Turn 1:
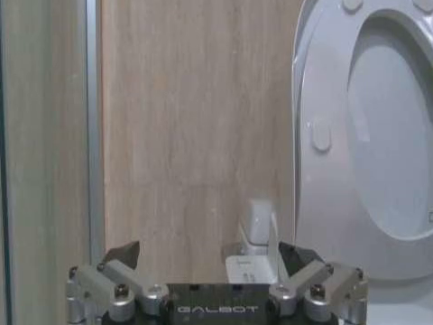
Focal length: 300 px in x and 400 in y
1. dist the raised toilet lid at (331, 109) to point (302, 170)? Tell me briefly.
Close to 9.6 centimetres.
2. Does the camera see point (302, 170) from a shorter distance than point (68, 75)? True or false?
true
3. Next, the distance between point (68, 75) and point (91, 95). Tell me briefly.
Roughly 7.4 centimetres in a straight line.
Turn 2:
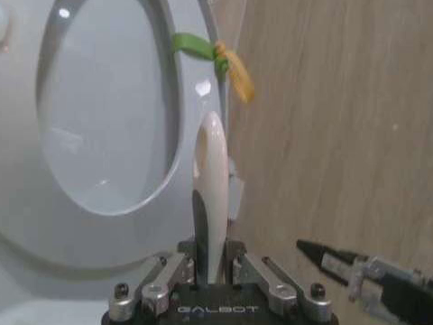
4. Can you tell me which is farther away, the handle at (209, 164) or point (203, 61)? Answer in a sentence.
Point (203, 61) is the more distant one.
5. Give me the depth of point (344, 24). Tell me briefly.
Roughly 72.0 centimetres.
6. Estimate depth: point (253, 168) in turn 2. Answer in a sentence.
Its depth is about 85.6 centimetres.
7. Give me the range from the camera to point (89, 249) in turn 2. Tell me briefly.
Looks like 37.6 centimetres.
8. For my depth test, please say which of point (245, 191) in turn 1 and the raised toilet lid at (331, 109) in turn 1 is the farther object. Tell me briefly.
Point (245, 191) in turn 1.
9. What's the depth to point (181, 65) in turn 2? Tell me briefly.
Around 46.4 centimetres.
